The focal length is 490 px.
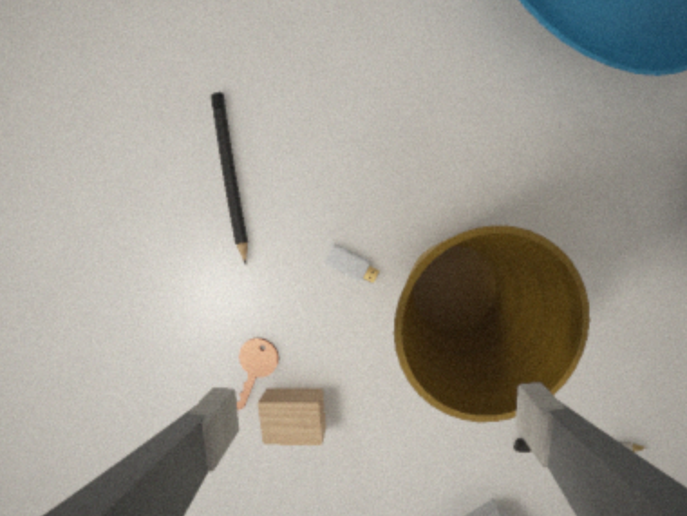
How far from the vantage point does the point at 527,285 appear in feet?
0.755

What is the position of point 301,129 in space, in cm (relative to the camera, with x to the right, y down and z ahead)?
(-2.6, -7.5, 28.0)

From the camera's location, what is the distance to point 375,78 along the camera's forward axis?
0.274 m

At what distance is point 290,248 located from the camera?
287 mm

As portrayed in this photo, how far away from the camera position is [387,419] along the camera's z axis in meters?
0.293

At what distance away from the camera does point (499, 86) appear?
0.884 feet

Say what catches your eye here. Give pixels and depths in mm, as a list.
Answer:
- pencil (230,174): 278 mm
- block (291,417): 272 mm
- plug (351,263): 279 mm
- cup (490,321): 267 mm
- key (255,364): 292 mm

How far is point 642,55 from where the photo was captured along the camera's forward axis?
0.241 metres

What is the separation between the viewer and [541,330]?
212 millimetres

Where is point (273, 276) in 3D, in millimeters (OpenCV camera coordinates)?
(-42, 11, 289)

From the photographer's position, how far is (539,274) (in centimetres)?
20.9
